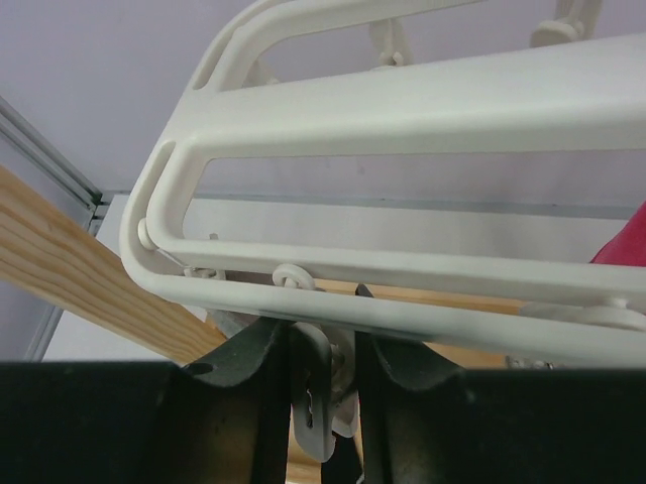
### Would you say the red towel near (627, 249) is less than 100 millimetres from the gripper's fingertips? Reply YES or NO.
NO.

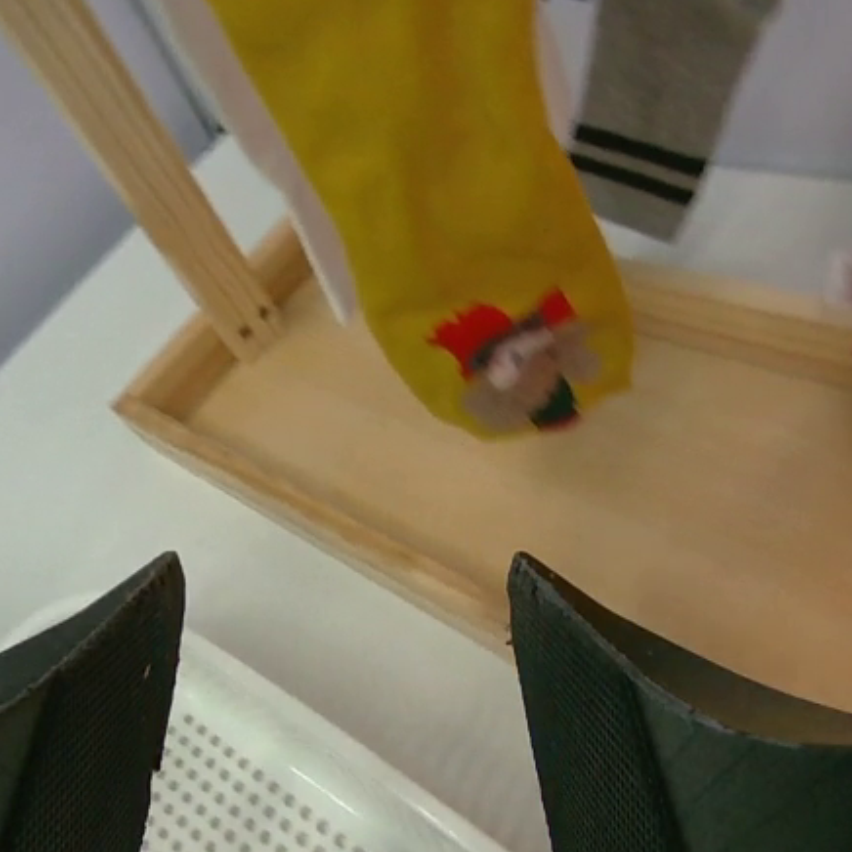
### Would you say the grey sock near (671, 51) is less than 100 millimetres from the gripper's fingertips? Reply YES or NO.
NO.

